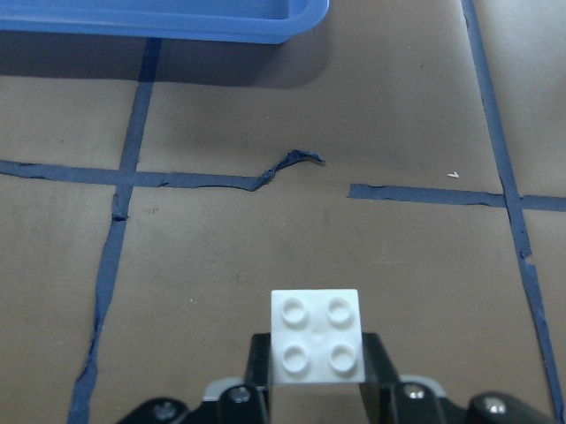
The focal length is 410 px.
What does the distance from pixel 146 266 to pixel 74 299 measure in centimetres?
3.9

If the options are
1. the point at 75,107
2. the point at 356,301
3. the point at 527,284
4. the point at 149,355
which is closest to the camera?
the point at 356,301

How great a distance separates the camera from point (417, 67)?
0.979 feet

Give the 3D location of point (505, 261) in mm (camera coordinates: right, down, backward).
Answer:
(130, 29, -242)

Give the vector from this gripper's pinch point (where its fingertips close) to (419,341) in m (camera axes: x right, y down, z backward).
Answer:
(0.060, 0.012, -0.059)

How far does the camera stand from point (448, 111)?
0.932ft

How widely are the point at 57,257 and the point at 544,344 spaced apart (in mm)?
269

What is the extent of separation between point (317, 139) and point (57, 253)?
6.55 inches

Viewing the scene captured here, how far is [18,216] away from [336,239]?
180 millimetres

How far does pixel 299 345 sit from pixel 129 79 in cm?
21.7

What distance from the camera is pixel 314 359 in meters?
0.139

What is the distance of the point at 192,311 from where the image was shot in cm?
21.7

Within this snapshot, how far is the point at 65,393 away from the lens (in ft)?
0.644

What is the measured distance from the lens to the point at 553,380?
0.216 metres

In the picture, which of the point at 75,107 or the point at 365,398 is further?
the point at 75,107

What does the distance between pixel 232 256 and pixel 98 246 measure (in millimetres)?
73

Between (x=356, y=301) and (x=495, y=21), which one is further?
(x=495, y=21)

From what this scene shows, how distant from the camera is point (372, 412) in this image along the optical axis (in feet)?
0.445

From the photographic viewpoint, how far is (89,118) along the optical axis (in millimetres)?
259

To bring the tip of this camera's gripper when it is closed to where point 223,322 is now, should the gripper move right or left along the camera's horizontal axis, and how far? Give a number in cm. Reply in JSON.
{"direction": "left", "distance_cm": 4.4}

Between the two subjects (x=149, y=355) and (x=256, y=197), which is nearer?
(x=149, y=355)

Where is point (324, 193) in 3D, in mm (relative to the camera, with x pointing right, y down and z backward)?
(24, -11, -251)

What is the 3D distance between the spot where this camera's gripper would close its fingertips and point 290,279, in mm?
71

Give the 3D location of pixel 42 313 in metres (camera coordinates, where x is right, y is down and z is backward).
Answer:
(-0.124, 0.052, -0.210)

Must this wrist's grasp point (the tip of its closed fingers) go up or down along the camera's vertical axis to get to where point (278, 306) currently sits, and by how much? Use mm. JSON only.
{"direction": "up", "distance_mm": 24}

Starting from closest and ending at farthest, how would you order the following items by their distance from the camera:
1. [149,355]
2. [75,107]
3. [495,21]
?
1. [149,355]
2. [75,107]
3. [495,21]

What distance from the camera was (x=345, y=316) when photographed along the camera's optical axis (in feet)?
0.472
